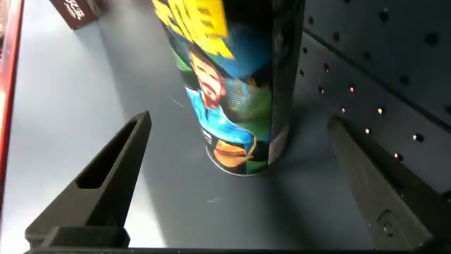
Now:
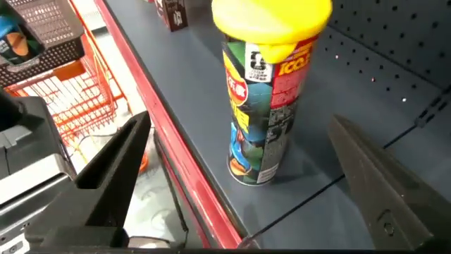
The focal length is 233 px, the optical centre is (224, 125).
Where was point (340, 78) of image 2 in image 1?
hidden
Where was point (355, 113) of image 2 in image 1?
[294, 184]
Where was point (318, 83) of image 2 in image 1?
hidden
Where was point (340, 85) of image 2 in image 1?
hidden
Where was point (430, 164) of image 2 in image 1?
out of view
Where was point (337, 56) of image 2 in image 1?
hidden
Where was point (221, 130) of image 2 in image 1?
hidden
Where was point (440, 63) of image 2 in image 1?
out of view
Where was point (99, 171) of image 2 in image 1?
on the gripper
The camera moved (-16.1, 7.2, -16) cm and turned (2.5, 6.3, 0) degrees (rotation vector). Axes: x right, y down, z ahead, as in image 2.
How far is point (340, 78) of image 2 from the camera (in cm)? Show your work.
Match in image 1: hidden, so can't triangulate
Estimated depth ≈ 39.2 cm
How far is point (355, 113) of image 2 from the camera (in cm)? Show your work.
Match in image 1: (294, 184)
Lens distortion: small
Corrected for the turn = (294, 184) rotated by (-2.5, -6.3, 0) degrees = (268, 193)
Disparity in x = 268 - 355 = -87 px
Pixels from centre = 268 - 224 = 44 px
Depth = (focal length × move right - pixels from centre × move ahead) / disparity = (233 × (-16.1) - 44 × (-16)) / (-87) = (-3751.3 - (-704)) / (-87) = -3047.3 / (-87) = 35.0 cm
